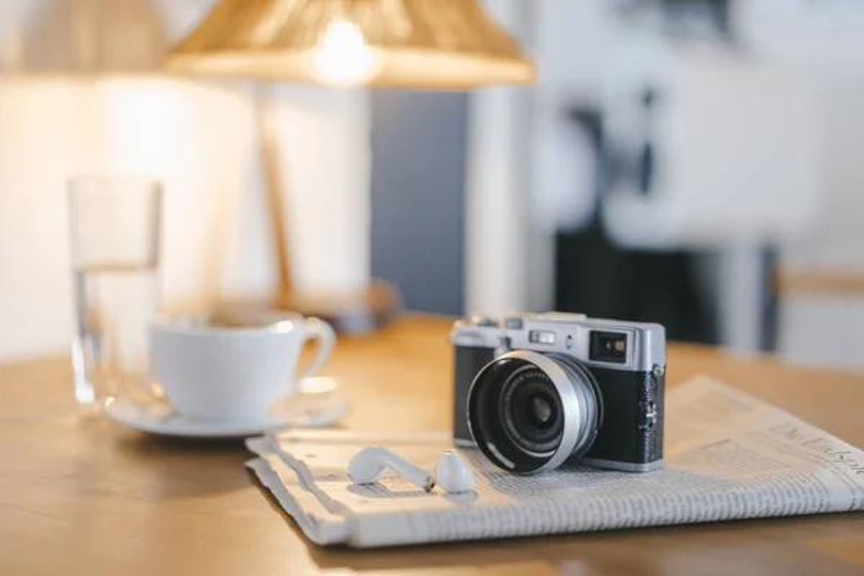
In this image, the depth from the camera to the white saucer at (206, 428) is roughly 1080 millimetres.
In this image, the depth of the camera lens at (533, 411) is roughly 986 millimetres.
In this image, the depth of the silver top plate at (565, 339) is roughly 1005 millimetres.
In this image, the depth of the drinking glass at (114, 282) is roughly 1247 millimetres.
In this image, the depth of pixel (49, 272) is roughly 1535 millimetres.
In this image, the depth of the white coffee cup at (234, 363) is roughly 1098 millimetres.
